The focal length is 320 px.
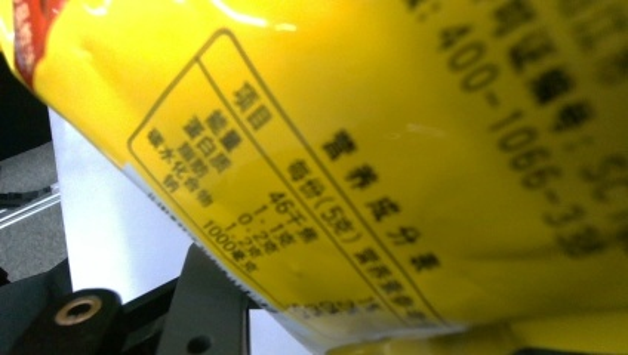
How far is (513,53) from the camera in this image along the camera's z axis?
3.6cm

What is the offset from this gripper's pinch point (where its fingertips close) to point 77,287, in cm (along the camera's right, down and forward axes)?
(-12.5, 4.8, 4.5)

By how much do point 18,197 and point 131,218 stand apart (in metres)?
1.23

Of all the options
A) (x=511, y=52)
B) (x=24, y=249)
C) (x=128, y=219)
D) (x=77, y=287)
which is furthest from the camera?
(x=24, y=249)

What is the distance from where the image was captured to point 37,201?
1.04 metres

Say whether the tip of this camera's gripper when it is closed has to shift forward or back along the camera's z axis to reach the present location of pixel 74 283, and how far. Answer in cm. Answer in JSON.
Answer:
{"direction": "forward", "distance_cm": 4.6}

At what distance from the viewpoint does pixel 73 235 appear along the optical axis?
6.88 inches

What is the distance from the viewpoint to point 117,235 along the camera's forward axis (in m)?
0.17

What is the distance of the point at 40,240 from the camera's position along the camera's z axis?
988mm

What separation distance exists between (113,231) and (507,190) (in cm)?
19.2

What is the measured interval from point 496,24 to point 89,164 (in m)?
0.24

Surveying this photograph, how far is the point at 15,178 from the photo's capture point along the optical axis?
1.07 m

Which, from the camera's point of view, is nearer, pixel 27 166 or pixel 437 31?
pixel 437 31

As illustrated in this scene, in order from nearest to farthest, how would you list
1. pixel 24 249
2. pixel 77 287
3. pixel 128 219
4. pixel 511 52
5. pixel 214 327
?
pixel 511 52
pixel 214 327
pixel 77 287
pixel 128 219
pixel 24 249

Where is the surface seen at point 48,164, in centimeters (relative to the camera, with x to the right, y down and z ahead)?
(-91.6, -4.2, 110.3)

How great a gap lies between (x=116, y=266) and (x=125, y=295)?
0.02 m

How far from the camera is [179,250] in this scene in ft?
0.54

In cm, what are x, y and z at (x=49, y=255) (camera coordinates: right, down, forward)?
(-79.1, 23.5, 95.7)

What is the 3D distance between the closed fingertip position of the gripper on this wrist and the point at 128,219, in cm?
13.2

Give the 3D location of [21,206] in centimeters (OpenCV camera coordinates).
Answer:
(-94.3, 9.5, 103.2)

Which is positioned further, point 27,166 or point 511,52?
point 27,166

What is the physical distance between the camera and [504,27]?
3.5 centimetres

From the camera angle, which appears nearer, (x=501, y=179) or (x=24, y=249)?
(x=501, y=179)

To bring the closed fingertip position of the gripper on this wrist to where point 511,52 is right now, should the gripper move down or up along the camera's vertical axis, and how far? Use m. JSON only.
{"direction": "up", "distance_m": 0.020}

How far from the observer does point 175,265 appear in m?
0.16

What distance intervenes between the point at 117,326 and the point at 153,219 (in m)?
0.12

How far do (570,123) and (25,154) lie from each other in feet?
4.91
